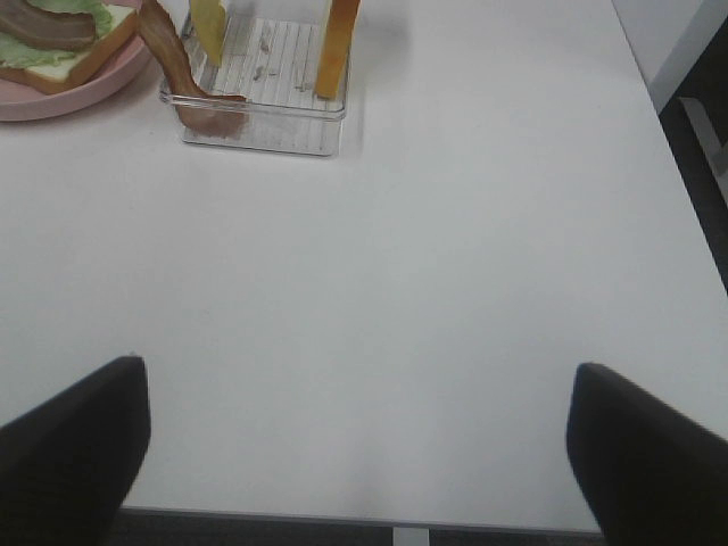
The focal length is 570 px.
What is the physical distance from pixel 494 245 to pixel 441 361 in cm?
10.3

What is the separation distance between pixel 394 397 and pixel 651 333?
7.20 inches

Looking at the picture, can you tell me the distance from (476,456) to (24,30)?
460 millimetres

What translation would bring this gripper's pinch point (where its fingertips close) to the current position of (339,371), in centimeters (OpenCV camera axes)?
(-1.5, 4.2, 22.9)

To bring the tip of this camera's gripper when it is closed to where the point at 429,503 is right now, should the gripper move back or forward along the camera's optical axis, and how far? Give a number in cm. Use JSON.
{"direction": "forward", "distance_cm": 19.1}

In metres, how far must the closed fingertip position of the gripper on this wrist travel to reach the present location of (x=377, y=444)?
0.221

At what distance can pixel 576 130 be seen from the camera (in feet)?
1.615

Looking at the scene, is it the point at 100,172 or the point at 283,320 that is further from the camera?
the point at 100,172

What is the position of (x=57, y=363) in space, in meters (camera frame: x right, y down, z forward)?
(-0.179, 0.065, 0.335)

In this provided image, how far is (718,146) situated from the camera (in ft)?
4.804

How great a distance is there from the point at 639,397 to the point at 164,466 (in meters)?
0.275

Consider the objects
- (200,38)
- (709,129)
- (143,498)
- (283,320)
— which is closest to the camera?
(143,498)

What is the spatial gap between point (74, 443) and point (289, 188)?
34.5cm

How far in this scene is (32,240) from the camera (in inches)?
14.94

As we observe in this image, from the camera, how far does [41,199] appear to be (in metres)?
0.399

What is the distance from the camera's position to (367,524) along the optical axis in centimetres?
30.4

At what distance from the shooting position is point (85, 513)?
0.309ft

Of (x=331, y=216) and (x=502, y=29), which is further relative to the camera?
(x=502, y=29)

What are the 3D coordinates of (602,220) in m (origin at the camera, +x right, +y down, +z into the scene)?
(0.182, -0.025, 0.438)

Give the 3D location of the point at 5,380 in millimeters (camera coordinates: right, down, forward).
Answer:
(-205, 73, 327)

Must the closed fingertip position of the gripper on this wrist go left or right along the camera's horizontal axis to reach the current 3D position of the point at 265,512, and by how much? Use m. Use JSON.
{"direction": "left", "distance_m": 0.052}

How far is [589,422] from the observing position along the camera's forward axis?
113mm

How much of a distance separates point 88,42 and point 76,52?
1.2 centimetres

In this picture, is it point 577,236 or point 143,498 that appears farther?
point 577,236

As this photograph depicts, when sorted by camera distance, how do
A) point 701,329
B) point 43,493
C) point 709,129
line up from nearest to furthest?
point 43,493 < point 701,329 < point 709,129

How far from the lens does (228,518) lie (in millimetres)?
299

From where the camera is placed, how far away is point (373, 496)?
311 mm
